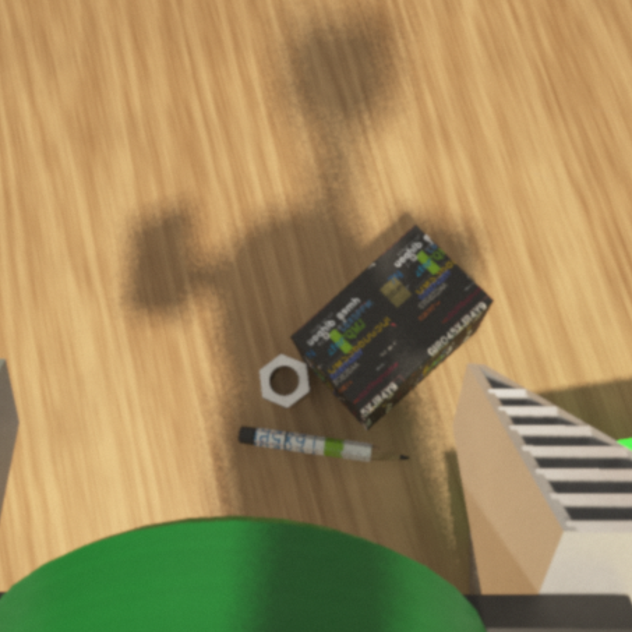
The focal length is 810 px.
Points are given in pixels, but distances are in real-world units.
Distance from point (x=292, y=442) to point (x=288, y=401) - 23mm
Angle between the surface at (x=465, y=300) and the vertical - 90 deg
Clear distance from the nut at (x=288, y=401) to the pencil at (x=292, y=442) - 12mm
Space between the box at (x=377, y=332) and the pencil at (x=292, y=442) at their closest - 7mm
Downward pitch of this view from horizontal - 76 deg
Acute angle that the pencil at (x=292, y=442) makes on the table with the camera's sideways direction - 8 deg
